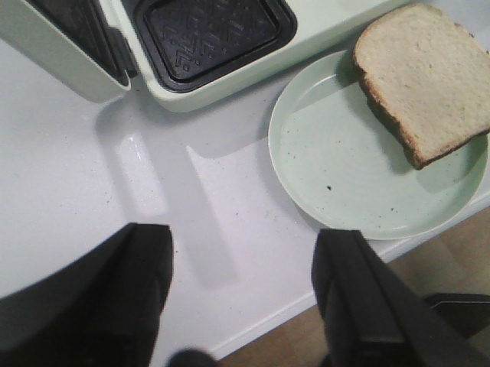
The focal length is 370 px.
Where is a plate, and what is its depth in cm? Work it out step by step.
Position in the image: (346, 171)
Endpoints: (276, 101), (457, 213)
Apparent size = √((457 − 276)² + (213 − 101)²) = 213 px
True size ≈ 18.1 cm
Depth = focal length × true size / apparent size = 370 × 18.1 / 213 = 31.4 cm
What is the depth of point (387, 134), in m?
0.356
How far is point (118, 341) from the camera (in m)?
0.073
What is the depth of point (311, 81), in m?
0.375
